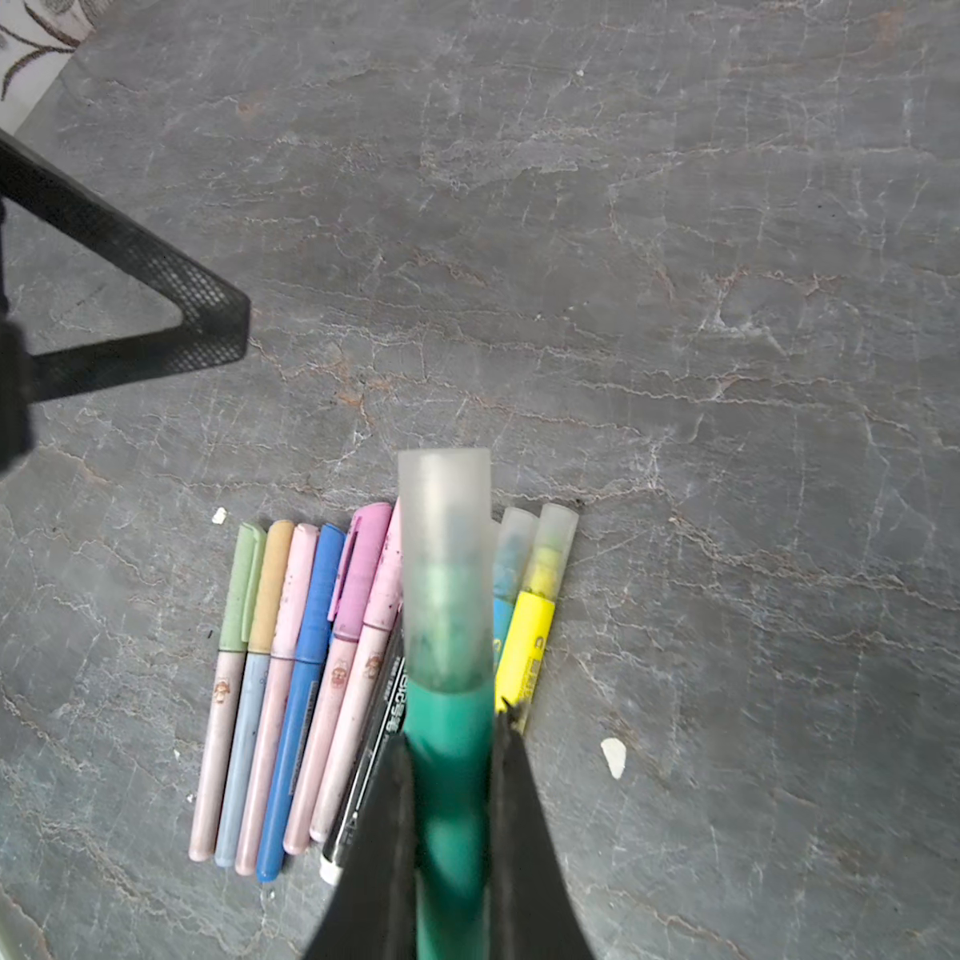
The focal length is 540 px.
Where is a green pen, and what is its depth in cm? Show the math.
Location: (442, 478)
Edge pixels: (407, 705), (493, 703)
Apparent span = √((493 - 407)² + (705 - 703)²) = 86 px
Physical span ≈ 1.3 cm
Depth = focal length × physical span / apparent span = 540 × 1.3 / 86 = 8.2 cm
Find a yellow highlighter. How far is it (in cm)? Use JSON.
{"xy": [560, 522], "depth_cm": 22.3}
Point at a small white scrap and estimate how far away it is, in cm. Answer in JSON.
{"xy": [614, 748], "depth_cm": 20.1}
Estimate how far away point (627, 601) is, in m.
0.21
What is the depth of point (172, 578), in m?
0.29
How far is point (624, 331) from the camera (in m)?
0.25
